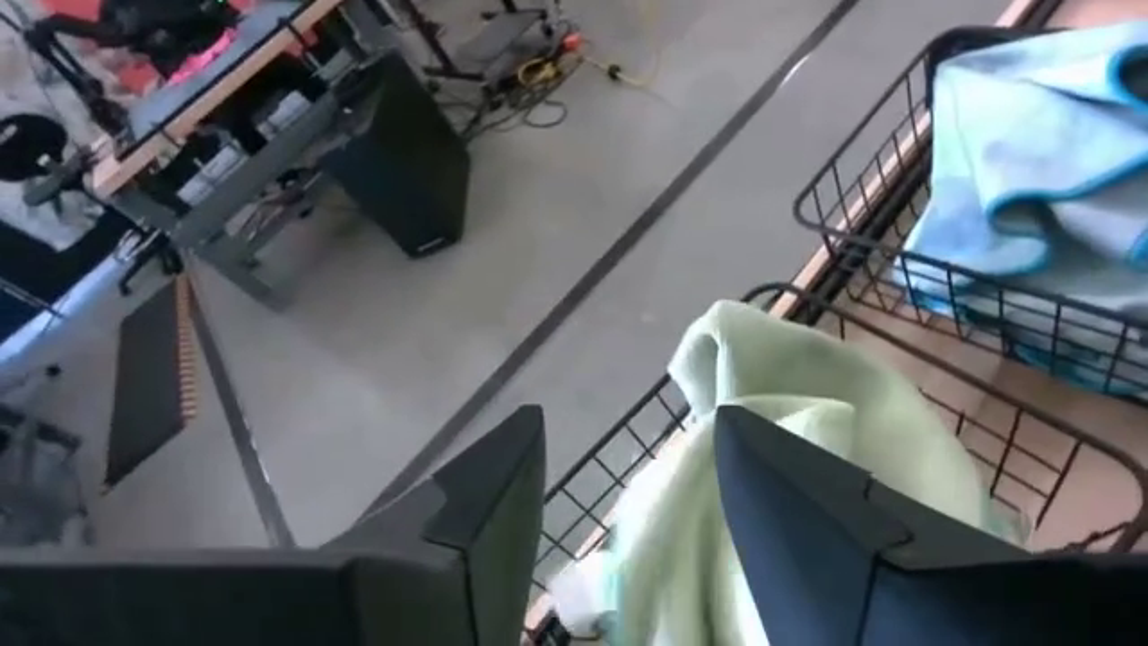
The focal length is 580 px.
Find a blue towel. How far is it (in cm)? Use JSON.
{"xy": [1034, 218], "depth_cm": 33.6}
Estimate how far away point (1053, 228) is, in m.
0.333
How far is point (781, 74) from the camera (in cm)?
211.6
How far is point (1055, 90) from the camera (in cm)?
35.3
